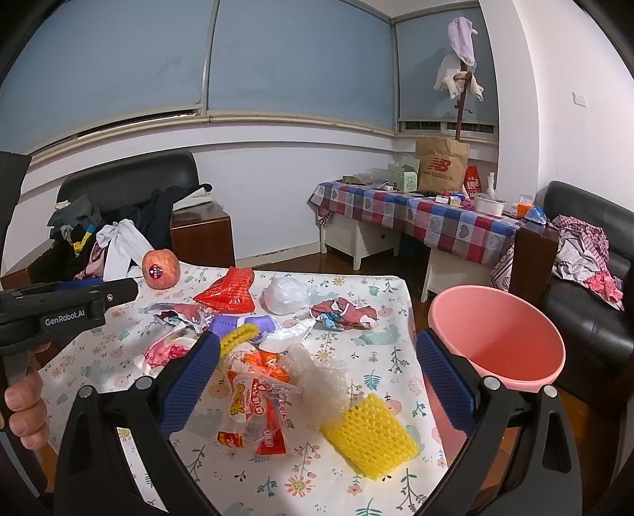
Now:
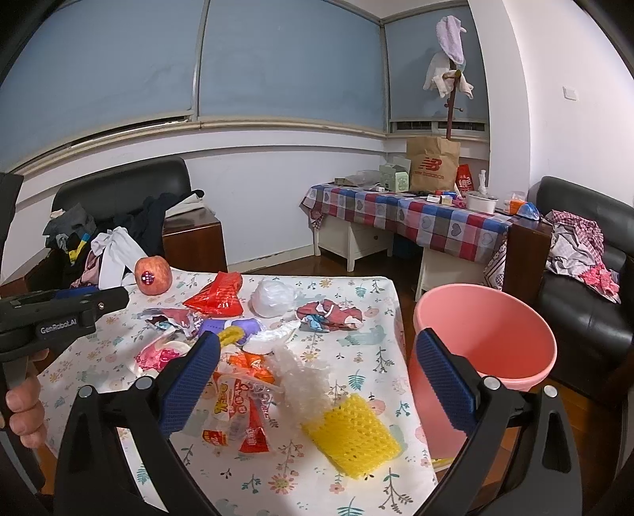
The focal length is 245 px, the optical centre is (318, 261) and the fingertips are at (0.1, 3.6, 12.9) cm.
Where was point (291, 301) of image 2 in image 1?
[305, 298]
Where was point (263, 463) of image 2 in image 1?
[279, 465]
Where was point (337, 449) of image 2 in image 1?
[355, 450]
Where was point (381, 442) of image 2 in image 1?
[399, 443]
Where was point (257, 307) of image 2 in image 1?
[270, 304]
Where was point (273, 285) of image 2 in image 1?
[287, 282]
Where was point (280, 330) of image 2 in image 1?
[297, 328]
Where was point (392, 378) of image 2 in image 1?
[407, 378]
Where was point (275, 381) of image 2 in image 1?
[291, 380]
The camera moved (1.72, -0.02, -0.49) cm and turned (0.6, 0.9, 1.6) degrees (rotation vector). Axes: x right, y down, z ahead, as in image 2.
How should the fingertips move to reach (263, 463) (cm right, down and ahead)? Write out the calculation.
Match in image 1: (279, 465)
Lens distortion: too large to triangulate
Depth by eye ≈ 15.5 cm
Right of the camera ≈ -4.8 cm
Down from the camera ≈ 17.6 cm
Offset = (right, down, depth) − fingertips = (-4.8, 17.6, 15.5) − (0.1, 3.6, 12.9) = (-4.9, 14.0, 2.6) cm
Between the fingers? no
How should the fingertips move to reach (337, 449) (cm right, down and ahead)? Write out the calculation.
Match in image 1: (355, 450)
Lens distortion: too large to triangulate
Depth by eye ≈ 15.9 cm
Right of the camera ≈ 1.6 cm
Down from the camera ≈ 15.5 cm
Offset = (right, down, depth) − fingertips = (1.6, 15.5, 15.9) − (0.1, 3.6, 12.9) = (1.5, 11.9, 3.0) cm
Between the fingers? no
